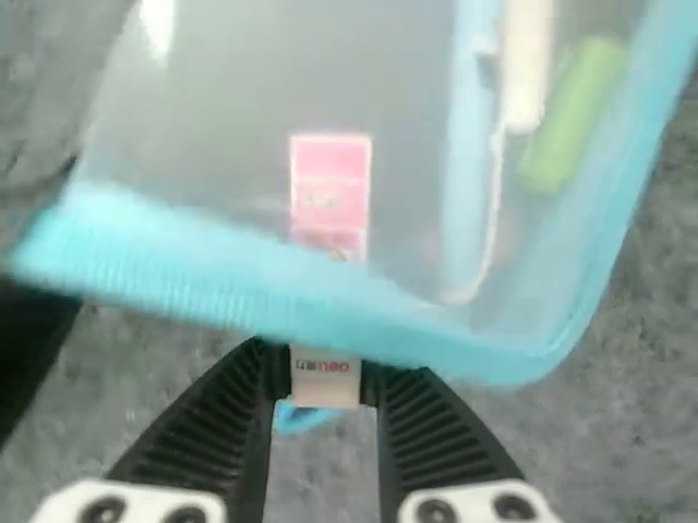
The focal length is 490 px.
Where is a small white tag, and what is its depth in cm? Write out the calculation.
Position in the image: (324, 369)
Endpoints: (292, 376), (360, 380)
Apparent size = √((360 - 292)² + (380 - 376)²) = 68 px
Actual size ≈ 1.7 cm
Distance from the camera = focal length · actual size / apparent size = 490 · 1.7 / 68 = 12.2 cm
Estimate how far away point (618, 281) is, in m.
0.182
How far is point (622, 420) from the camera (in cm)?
19.8
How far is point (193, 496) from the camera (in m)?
0.075
